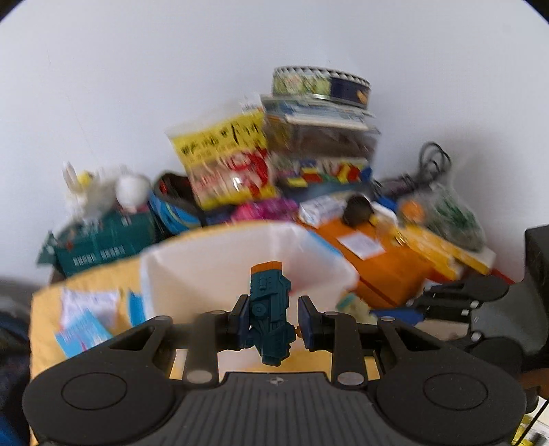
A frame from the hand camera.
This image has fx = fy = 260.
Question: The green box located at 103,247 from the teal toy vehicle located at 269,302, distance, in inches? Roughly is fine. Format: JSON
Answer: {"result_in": 20}

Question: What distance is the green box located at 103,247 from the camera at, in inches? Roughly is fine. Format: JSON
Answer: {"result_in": 18}

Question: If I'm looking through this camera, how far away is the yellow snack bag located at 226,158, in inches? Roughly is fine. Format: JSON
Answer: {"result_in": 23}

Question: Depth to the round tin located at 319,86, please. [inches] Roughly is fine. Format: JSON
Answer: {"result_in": 18}

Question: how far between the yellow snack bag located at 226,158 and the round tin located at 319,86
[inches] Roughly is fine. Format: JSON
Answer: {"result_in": 11}

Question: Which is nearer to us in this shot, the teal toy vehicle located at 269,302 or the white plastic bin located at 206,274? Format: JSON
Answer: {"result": "teal toy vehicle"}

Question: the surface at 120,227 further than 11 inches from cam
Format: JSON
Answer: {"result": true}

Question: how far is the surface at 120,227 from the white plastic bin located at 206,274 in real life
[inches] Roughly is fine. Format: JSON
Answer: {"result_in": 10}

